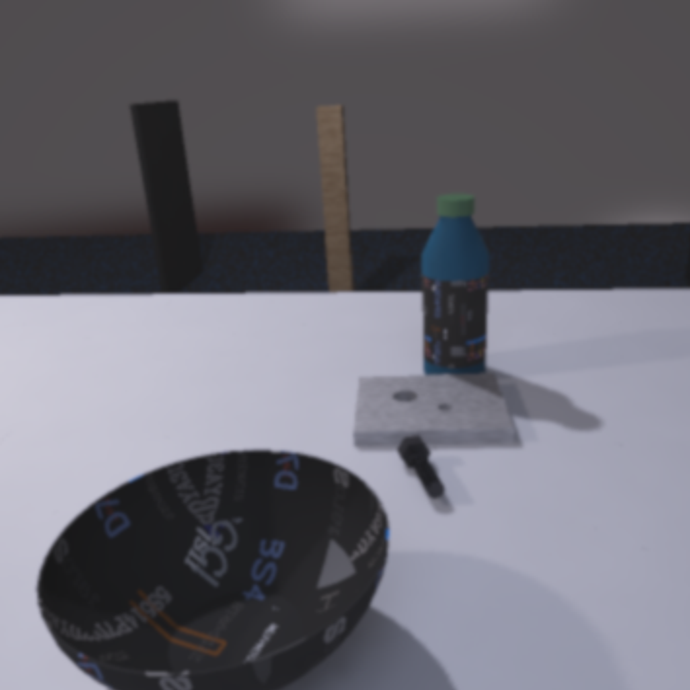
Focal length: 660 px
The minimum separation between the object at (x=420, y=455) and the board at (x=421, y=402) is 0.7 inches.
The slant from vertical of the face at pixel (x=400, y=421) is 88°.
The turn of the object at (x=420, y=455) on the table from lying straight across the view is 79°.
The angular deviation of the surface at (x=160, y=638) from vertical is 53°.
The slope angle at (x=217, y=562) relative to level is 42°.
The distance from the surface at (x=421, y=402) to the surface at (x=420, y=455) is 3.3 inches.
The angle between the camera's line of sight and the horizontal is 21°.
